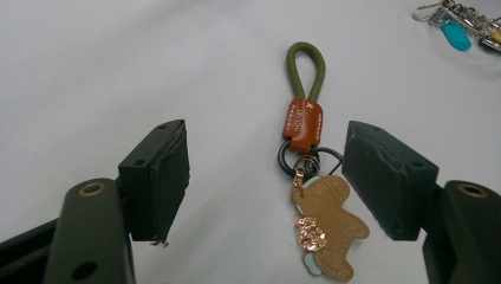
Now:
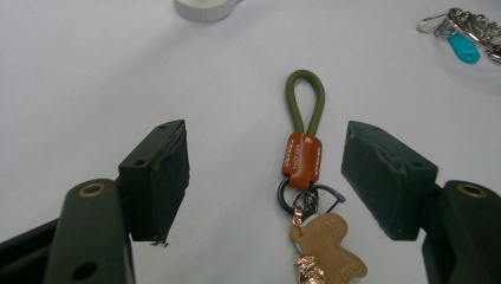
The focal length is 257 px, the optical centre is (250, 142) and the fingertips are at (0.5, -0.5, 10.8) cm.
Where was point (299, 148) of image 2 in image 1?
[300, 112]
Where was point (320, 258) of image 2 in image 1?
[322, 220]
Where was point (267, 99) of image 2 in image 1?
[268, 68]
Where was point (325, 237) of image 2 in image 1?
[327, 199]
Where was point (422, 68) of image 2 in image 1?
[418, 51]
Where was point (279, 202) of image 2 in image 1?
[280, 165]
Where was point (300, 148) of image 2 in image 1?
[302, 112]
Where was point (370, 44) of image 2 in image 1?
[368, 26]
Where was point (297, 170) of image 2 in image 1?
[298, 134]
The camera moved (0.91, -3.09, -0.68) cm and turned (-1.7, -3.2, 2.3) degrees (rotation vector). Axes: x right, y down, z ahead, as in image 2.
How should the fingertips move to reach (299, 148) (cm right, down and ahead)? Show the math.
Same point in image 1: (300, 112)
Lens distortion: small
With the camera's turn undone = (300, 112) rotated by (1.7, 3.2, -2.3) degrees = (314, 102)
Disparity in y = 102 - 148 = -46 px
Pixels from centre = 102 - 142 = -40 px
Depth = (focal length * move down - pixels from centre * move ahead) / disparity = (257 * (-3.09) - (-40) * (-0.68)) / (-46) = (-794.13 - 27.2) / (-46) = -821.33 / (-46) = 17.9 cm
Right of the camera = (x - centre x) * depth / focal length = (299 - 250) * 17.9 / 257 = 3.4 cm
Down from the camera = (y - centre y) * depth / focal length = (148 - 142) * 17.9 / 257 = 0.4 cm
Offset = (right, down, depth) - fingertips = (3.4, 0.4, 17.9) - (0.5, -0.5, 10.8) = (2.9, 0.9, 7.1) cm
Is that point where the fingertips would close? no
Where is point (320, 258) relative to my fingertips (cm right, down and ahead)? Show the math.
Same point in image 1: (322, 220)
Lens distortion: small
With the camera's turn undone = (322, 220) rotated by (1.7, 3.2, -2.3) degrees = (340, 210)
Disparity in y = 210 - 258 = -48 px
Pixels from centre = 210 - 142 = 68 px
Depth = (focal length * move down - pixels from centre * move ahead) / disparity = (257 * (-3.09) - 68 * (-0.68)) / (-48) = (-794.13 - (-46.24)) / (-48) = -747.89 / (-48) = 15.6 cm
Right of the camera = (x - centre x) * depth / focal length = (320 - 250) * 15.6 / 257 = 4.2 cm
Down from the camera = (y - centre y) * depth / focal length = (258 - 142) * 15.6 / 257 = 7.0 cm
Offset = (right, down, depth) - fingertips = (4.2, 7.0, 15.6) - (0.5, -0.5, 10.8) = (3.7, 7.5, 4.8) cm
Is that point where the fingertips would close? no
